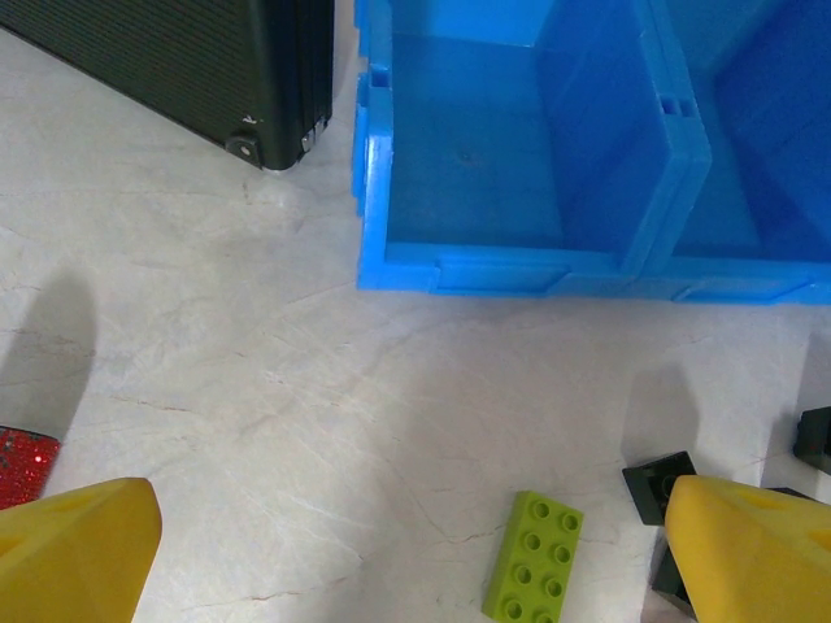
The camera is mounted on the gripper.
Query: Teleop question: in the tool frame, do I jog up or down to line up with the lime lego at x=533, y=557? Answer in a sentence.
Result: For pointing at the lime lego at x=533, y=557, the required vertical shift in the tool frame is down.
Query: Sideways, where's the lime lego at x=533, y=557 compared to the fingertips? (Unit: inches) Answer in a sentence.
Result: Measured left/right from the fingertips, the lime lego at x=533, y=557 sits 2.4 in to the right.
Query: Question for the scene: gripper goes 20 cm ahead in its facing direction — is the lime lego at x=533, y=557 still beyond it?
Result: No
